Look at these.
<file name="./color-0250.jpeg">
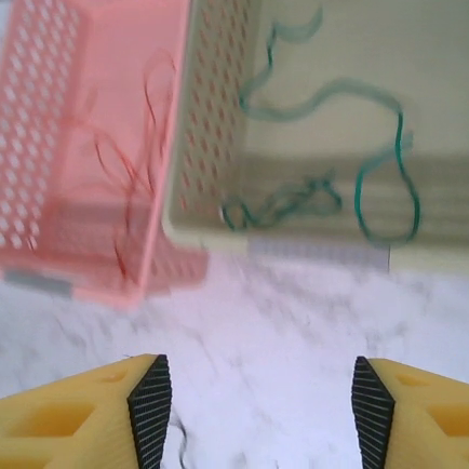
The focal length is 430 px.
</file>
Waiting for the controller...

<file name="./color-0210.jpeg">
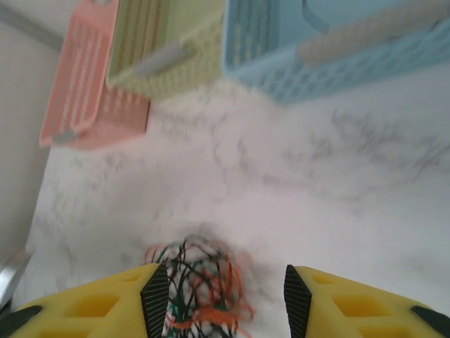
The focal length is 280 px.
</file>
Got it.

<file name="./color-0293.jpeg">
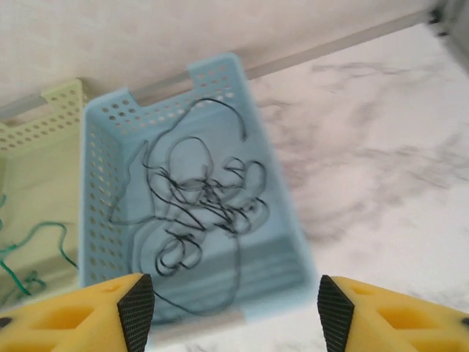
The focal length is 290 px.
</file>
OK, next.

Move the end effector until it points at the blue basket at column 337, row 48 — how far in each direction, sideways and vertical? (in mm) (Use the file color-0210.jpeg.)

69 millimetres right and 66 millimetres up.

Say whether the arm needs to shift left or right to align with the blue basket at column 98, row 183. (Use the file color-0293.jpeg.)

Left.

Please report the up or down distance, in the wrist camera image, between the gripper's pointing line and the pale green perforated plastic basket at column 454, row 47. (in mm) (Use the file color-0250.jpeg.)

48 millimetres up.

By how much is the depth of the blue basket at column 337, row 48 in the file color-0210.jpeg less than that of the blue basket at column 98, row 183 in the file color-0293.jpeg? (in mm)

173 millimetres.

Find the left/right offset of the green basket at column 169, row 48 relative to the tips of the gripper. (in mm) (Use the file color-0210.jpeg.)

59 millimetres left.

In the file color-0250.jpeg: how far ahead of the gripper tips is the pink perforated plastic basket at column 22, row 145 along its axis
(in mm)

Approximately 321 millimetres.

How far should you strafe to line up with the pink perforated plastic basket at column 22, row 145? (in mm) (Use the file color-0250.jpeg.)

229 millimetres left.

